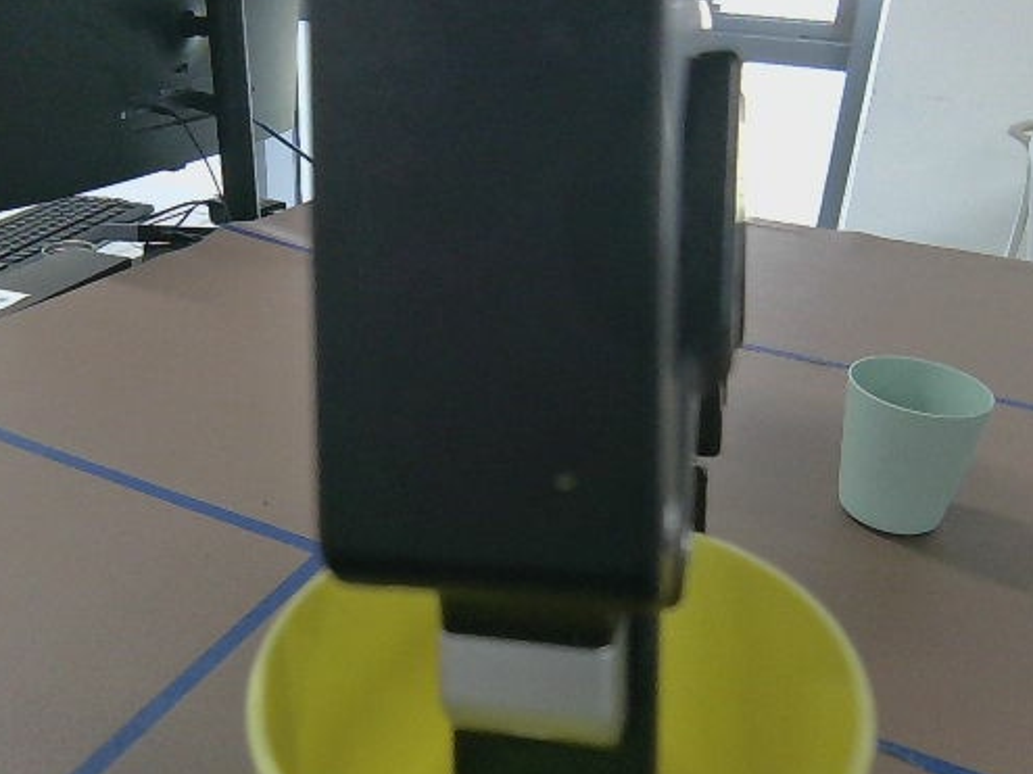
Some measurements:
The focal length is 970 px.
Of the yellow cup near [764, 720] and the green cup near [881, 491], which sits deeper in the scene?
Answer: Between the yellow cup near [764, 720] and the green cup near [881, 491], the one lying at greater depth is the green cup.
